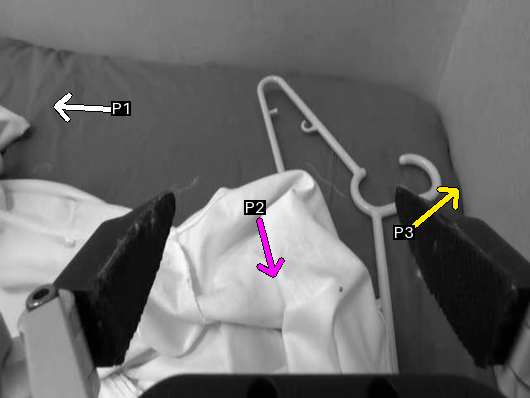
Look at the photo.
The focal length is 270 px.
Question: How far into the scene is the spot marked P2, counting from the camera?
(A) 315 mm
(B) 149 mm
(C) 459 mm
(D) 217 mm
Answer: D

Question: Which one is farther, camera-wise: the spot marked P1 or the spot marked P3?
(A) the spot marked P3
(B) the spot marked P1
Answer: B

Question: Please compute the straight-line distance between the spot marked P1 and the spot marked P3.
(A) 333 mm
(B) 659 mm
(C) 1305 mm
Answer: B

